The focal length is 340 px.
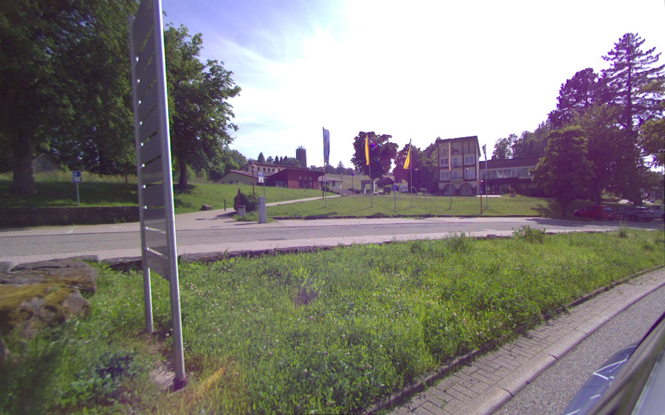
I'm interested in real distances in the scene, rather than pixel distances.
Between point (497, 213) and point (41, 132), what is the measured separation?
38.0 m

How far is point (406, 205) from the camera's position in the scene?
117 ft

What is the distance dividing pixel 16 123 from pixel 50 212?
4.78 meters

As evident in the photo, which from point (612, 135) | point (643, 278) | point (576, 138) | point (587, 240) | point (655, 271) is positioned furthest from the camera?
point (612, 135)

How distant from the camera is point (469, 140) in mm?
75399

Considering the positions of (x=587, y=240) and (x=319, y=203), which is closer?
(x=587, y=240)

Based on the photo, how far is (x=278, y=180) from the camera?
7456 centimetres

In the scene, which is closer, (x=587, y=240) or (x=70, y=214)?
(x=587, y=240)

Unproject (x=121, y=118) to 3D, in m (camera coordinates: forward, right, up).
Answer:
(18.79, -11.29, 4.47)

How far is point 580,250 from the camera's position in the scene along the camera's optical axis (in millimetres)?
8936

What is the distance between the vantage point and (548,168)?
35.9 metres

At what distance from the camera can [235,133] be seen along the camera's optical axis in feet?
98.4

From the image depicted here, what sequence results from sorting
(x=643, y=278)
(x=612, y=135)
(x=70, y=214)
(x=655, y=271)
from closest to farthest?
(x=643, y=278) < (x=655, y=271) < (x=70, y=214) < (x=612, y=135)

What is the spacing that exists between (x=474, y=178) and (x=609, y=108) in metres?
34.9

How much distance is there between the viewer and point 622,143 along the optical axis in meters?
40.0

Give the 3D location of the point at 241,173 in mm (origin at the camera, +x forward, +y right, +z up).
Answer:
(73445, -18466, 6113)

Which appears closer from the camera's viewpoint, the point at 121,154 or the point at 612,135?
the point at 121,154

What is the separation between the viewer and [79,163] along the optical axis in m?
60.8

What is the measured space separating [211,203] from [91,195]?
9553 millimetres

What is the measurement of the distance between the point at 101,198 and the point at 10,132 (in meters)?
5.69

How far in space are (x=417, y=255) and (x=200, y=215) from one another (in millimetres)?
19891

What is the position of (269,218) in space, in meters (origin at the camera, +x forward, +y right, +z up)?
(22.31, -3.82, -0.95)

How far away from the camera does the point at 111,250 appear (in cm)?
928
